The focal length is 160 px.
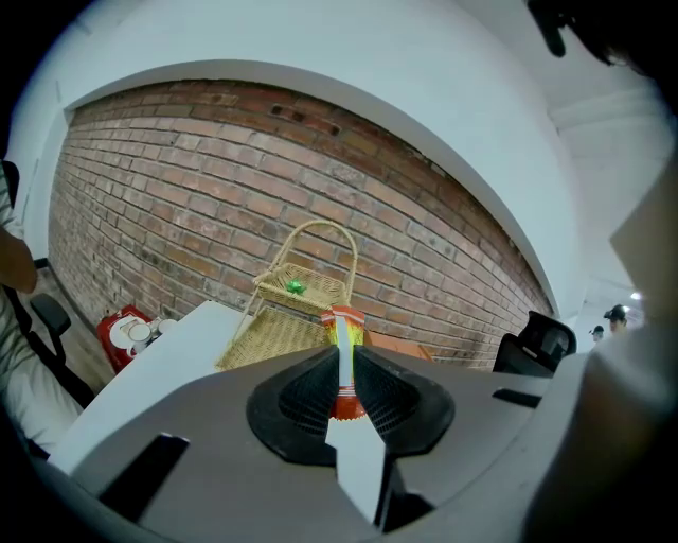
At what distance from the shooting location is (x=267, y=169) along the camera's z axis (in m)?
0.38

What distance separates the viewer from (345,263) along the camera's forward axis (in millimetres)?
479

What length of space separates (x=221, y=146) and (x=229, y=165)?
76mm

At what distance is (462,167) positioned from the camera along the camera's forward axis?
35.9 centimetres

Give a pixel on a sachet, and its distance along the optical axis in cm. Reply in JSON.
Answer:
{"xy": [343, 323], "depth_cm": 11.9}

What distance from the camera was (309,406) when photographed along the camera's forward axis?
0.07 m

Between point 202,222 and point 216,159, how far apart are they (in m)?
0.19

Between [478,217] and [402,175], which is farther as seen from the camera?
[478,217]

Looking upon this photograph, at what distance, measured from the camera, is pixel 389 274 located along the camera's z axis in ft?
1.68

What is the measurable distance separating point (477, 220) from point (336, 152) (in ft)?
2.00

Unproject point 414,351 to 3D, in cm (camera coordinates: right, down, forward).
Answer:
(26.0, 29.4, 51.2)

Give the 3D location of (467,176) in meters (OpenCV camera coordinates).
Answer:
(0.394, -0.296, 0.384)

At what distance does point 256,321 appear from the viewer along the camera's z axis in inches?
14.94

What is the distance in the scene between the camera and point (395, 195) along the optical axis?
46.0 centimetres

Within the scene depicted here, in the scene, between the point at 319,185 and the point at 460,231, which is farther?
the point at 460,231

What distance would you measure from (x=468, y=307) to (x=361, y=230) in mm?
630

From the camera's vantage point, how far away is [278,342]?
376 millimetres

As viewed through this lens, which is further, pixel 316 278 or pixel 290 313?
pixel 290 313
